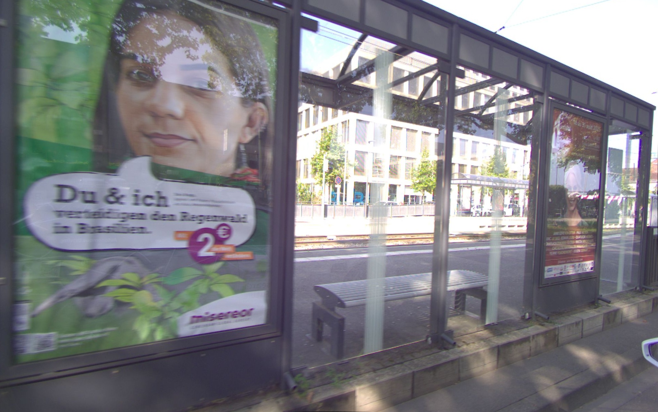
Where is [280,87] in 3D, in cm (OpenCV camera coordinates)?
(-30, -67, 196)

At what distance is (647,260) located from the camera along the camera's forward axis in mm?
5003

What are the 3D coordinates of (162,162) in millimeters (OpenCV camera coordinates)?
(-872, -228, 1743)

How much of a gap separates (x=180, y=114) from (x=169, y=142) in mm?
151

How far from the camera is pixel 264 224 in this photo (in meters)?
1.97

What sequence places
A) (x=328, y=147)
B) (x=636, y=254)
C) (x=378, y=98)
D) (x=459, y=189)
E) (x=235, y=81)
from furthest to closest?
1. (x=328, y=147)
2. (x=459, y=189)
3. (x=636, y=254)
4. (x=378, y=98)
5. (x=235, y=81)

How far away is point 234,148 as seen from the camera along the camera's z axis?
1.90m

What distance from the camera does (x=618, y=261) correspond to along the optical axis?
4.54 metres

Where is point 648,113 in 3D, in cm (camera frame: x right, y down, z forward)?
(447, -129, 475)

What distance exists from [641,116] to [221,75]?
5756 mm

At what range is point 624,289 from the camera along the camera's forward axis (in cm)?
477

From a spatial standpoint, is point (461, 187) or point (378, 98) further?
point (461, 187)

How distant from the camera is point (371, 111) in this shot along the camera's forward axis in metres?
2.35

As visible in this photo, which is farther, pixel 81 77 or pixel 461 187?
pixel 461 187

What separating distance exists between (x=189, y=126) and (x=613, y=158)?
5.18 metres

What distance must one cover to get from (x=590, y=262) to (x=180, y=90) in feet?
26.1

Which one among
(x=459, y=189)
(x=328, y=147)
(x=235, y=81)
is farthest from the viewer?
(x=328, y=147)

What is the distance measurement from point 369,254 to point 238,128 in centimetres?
505

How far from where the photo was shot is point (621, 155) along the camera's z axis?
447cm

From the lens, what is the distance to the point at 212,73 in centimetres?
180

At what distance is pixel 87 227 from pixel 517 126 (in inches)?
265

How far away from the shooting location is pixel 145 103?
1691 millimetres

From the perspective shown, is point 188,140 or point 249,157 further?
point 249,157
